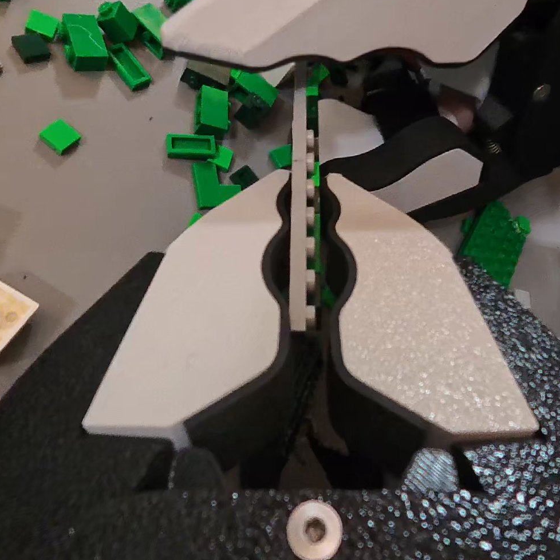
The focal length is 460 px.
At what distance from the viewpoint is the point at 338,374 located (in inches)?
2.91

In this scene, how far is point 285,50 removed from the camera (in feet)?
0.329

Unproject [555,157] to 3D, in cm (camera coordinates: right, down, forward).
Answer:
(9.9, -4.5, 15.2)

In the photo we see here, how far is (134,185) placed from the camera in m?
0.145

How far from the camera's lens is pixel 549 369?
0.072m

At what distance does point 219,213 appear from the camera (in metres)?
0.107

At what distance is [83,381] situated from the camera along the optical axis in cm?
7.5

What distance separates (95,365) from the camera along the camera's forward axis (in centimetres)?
7.7

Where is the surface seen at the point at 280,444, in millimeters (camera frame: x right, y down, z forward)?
(1, 46, 146)

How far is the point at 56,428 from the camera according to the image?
6.9 centimetres

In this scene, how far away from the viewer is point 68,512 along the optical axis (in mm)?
61
